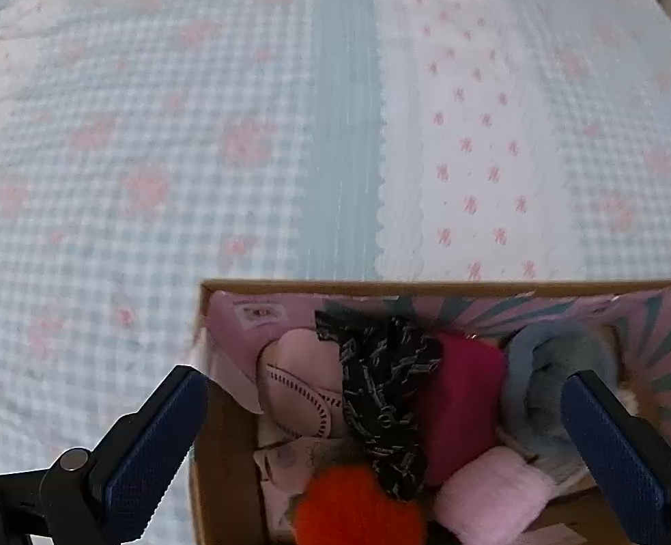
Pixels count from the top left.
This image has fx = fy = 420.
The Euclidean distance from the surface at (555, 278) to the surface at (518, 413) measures 13.0 cm.
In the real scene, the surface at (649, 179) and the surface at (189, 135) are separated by 44.3 cm, point to point.
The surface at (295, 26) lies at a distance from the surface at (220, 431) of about 37.2 cm.
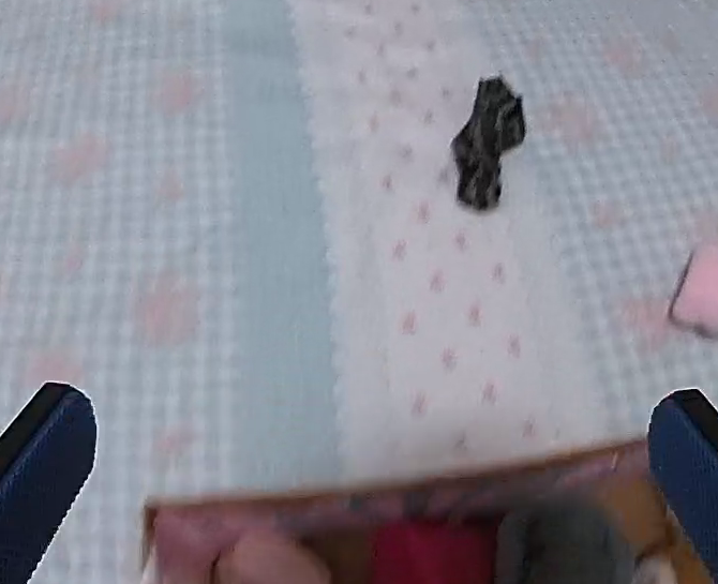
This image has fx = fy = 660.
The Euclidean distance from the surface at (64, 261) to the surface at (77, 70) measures 20.6 cm.
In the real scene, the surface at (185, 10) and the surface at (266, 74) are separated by 12.5 cm, point to point.
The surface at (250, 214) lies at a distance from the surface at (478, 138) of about 18.1 cm.
